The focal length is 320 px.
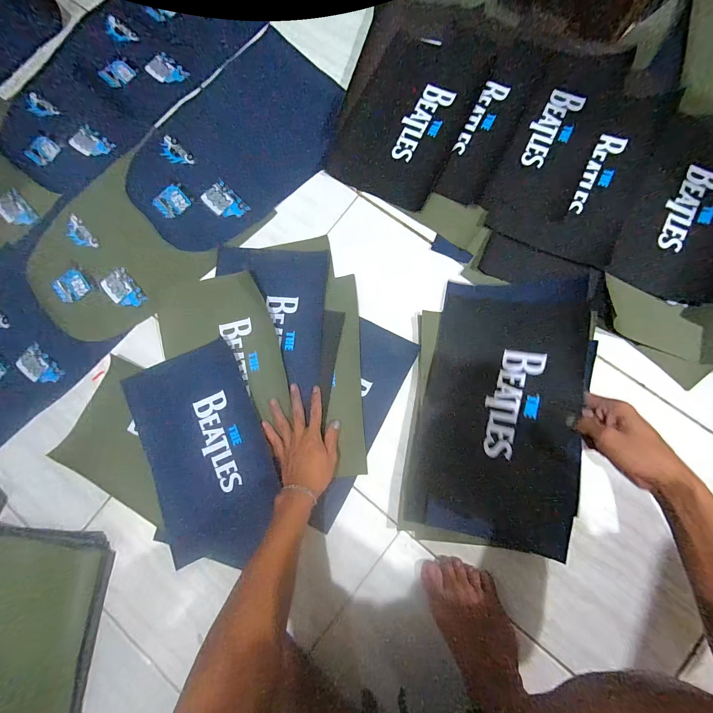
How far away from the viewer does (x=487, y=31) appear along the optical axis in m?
0.603

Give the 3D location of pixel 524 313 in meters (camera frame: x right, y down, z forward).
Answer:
(0.257, -0.065, 0.495)

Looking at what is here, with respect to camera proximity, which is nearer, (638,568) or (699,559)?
(699,559)

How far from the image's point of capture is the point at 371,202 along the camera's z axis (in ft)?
1.918

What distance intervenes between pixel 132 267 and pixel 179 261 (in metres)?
0.093

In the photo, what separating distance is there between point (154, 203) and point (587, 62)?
0.822m

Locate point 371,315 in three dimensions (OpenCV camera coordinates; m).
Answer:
(0.025, -0.069, 0.547)

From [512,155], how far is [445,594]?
2.364ft

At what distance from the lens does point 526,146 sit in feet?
1.878

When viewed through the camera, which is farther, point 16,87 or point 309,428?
point 16,87

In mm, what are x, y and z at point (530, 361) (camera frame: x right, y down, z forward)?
(254, 8, 472)

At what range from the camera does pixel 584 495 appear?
19.25 inches

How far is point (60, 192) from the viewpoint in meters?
0.641

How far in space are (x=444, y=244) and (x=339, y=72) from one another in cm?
40.8

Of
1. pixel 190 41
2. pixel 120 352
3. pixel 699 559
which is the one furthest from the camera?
pixel 190 41

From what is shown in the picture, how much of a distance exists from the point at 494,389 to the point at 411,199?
35.9 cm

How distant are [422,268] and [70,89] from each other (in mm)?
836

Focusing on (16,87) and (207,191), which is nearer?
(207,191)

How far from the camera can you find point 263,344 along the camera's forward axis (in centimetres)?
55.4

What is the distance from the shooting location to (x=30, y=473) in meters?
0.568

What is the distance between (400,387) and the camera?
0.528 meters

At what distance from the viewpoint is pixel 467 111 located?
0.588 metres

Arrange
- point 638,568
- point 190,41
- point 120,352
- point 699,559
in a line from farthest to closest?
point 190,41 > point 120,352 > point 638,568 > point 699,559
